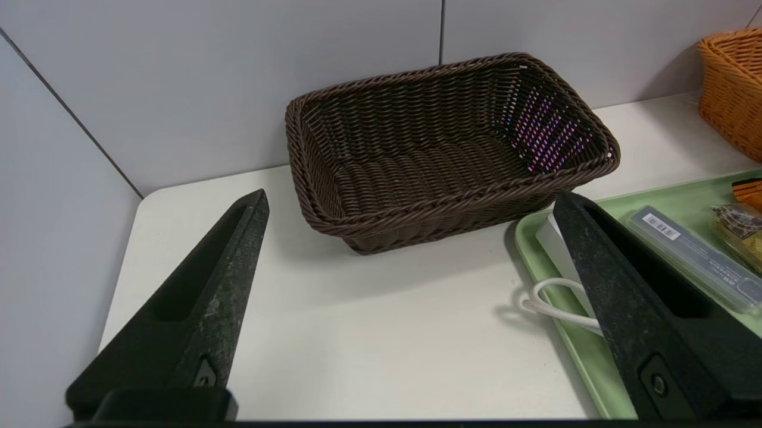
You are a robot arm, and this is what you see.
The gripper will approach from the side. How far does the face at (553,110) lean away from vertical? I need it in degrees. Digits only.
10

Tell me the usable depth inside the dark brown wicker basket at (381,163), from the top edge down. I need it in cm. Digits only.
9.4

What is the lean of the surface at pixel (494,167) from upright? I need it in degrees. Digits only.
89

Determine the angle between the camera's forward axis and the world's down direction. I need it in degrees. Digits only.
39

